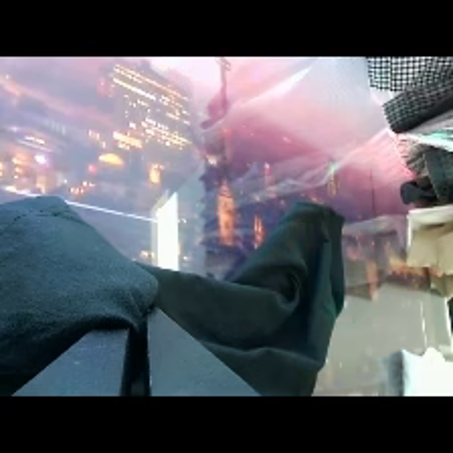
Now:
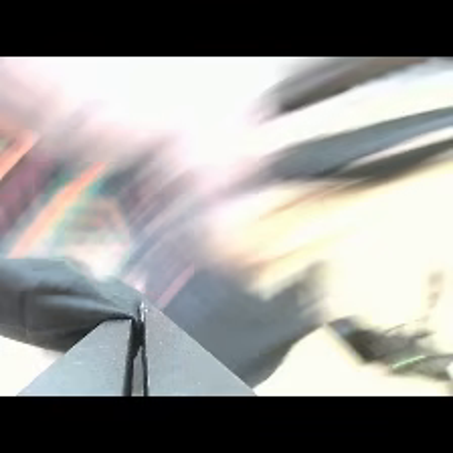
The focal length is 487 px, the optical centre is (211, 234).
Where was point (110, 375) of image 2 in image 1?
on the gripper
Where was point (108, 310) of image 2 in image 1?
moved
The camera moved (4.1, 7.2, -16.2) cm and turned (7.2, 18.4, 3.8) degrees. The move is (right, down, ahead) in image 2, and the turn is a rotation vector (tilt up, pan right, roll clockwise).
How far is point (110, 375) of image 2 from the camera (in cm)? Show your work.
In image 1: it moves with the camera, so can't triangulate
Depth ≈ 10.8 cm
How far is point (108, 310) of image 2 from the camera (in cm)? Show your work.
In image 1: it moved, so can't triangulate
Depth ≈ 13.7 cm
